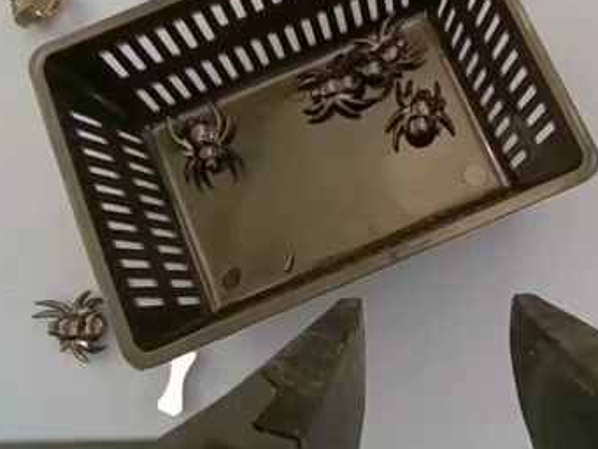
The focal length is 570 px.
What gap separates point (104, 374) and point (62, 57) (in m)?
0.12

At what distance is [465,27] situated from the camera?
20.8 cm

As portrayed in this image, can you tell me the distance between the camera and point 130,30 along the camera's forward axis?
203mm

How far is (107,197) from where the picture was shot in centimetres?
20.3

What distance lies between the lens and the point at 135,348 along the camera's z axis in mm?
177

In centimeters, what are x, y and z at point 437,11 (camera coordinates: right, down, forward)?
(5.5, -8.5, 22.3)

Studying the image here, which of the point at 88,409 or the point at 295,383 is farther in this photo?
the point at 88,409

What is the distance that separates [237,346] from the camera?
0.746 feet

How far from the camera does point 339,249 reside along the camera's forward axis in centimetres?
22.4

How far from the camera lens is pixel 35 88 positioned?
20.1 cm

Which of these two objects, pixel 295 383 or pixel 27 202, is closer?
pixel 295 383

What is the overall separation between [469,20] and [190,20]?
99 millimetres

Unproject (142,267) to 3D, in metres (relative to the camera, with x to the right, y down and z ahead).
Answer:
(-0.052, 0.015, 0.202)

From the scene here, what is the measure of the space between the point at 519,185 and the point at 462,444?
98 mm

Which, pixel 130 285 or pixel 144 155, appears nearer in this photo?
pixel 130 285

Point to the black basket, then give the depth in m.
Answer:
(316, 148), 0.234 m

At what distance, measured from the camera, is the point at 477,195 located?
8.53 inches
